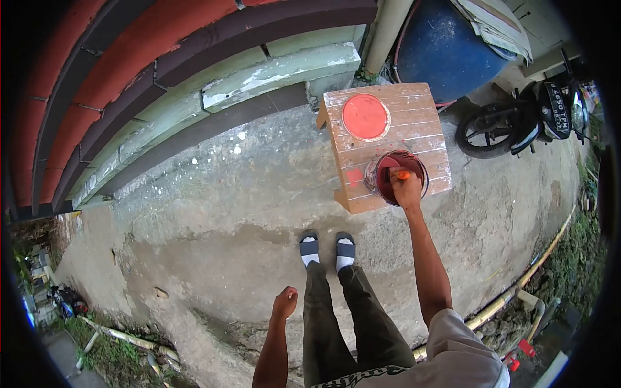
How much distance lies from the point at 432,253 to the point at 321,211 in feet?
2.644

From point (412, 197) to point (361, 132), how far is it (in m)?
0.313

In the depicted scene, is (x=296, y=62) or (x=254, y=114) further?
(x=254, y=114)

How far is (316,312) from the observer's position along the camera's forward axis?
66.3 centimetres

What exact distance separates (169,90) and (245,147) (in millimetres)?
628

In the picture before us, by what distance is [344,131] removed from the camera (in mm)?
657

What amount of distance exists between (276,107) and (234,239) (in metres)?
0.846

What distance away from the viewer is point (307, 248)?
113.9 centimetres

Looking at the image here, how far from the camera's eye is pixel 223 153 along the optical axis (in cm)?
113.3

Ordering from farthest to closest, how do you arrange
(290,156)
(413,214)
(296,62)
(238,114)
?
(290,156)
(238,114)
(296,62)
(413,214)

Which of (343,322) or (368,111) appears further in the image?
(343,322)

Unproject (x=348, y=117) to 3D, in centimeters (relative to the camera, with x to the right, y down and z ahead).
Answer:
(13.2, -27.1, 64.8)

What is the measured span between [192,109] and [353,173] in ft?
2.173

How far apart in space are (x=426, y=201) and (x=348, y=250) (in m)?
0.589

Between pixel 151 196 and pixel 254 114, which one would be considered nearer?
pixel 254 114

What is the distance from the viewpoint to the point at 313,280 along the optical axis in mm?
890

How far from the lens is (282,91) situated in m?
0.946

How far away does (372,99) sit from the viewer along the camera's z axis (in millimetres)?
633

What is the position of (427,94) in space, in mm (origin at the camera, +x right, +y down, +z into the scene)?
(465, -405, 618)

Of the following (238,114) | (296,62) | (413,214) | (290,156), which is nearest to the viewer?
(413,214)

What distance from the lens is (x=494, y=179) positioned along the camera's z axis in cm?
103.4

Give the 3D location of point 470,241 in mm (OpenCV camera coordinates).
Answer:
(1196, 344, 1100)

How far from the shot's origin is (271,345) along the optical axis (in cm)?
41.3
